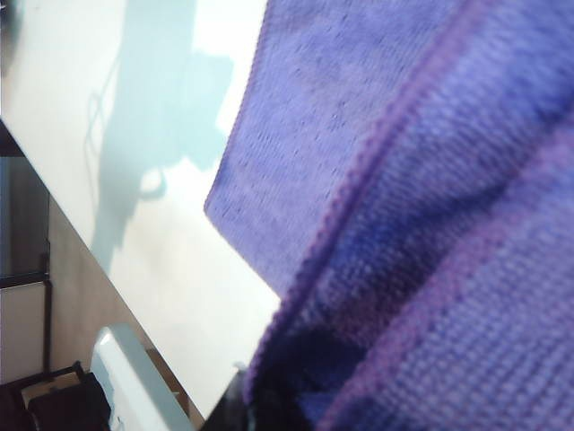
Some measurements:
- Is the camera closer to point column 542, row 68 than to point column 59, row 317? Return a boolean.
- True
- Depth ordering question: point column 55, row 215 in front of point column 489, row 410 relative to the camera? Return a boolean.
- False
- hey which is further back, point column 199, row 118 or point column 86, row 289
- The more distant is point column 86, row 289.
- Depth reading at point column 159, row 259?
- Roughly 0.299 meters from the viewpoint.
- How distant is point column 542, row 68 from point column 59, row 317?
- roughly 3.976 meters
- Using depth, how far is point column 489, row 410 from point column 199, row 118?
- Somewhere around 0.204 meters.
